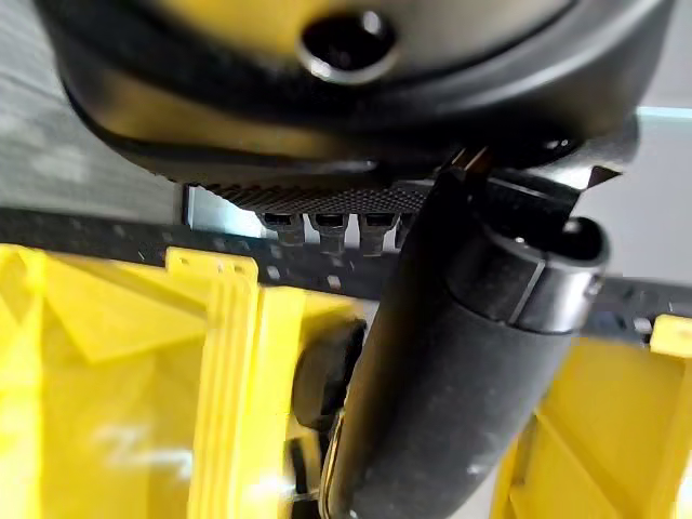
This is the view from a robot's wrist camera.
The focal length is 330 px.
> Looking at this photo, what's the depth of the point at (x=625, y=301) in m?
About 0.249 m.
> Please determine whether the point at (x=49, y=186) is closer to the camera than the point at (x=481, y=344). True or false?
False.
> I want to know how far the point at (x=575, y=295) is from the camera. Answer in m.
About 0.058 m.
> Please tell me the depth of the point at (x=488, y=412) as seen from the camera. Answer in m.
About 0.071 m.
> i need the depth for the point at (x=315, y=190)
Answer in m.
About 0.076 m.
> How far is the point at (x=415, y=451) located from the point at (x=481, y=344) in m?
About 0.034 m.
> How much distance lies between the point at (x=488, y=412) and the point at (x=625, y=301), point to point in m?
About 0.250 m.
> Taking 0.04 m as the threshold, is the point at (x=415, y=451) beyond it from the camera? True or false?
True.
